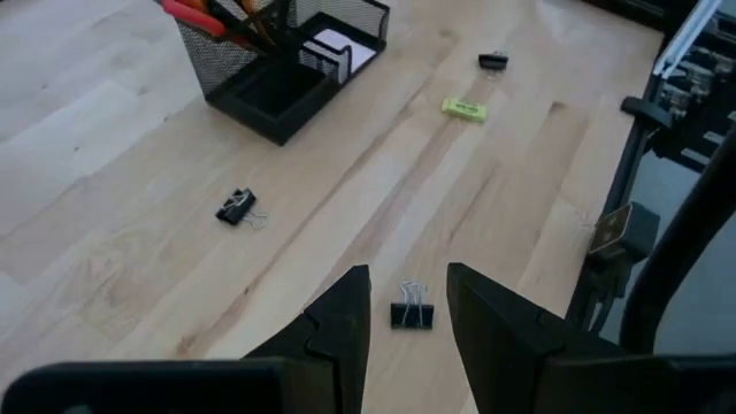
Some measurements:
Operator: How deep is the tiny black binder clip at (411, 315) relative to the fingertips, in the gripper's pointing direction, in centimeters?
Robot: For the fingertips to be even with the tiny black binder clip at (411, 315), the arm must advance 15.3 centimeters.
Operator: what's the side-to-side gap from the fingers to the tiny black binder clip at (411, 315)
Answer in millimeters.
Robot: Measured left/right from the fingertips, the tiny black binder clip at (411, 315) sits 21 millimeters to the right.
